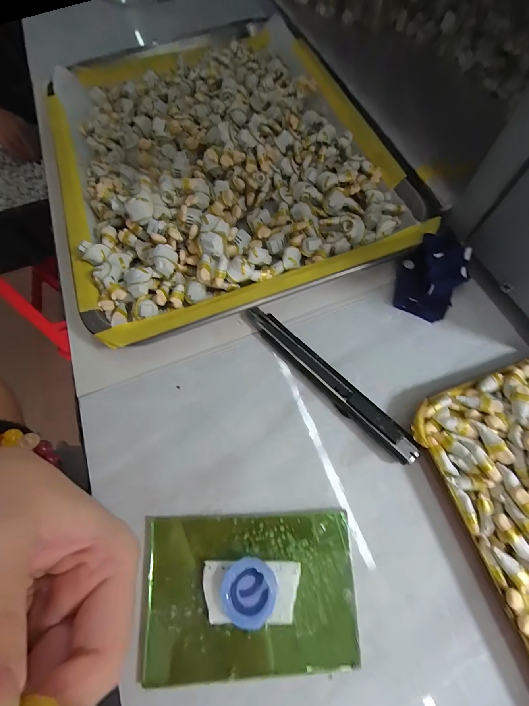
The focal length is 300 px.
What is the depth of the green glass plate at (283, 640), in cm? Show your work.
Edges: (142, 602), (356, 602)
Actual size ≈ 10.5 cm
Apparent size = 356 - 142 = 214 px
Depth = focal length × actual size / apparent size = 300 × 10.5 / 214 = 14.7 cm
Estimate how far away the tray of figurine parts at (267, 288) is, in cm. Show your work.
Edges: (72, 283), (404, 169)
Actual size ≈ 28.9 cm
Apparent size = √((404 - 72)² + (283 - 169)²) = 351 px
Depth = focal length × actual size / apparent size = 300 × 28.9 / 351 = 24.7 cm
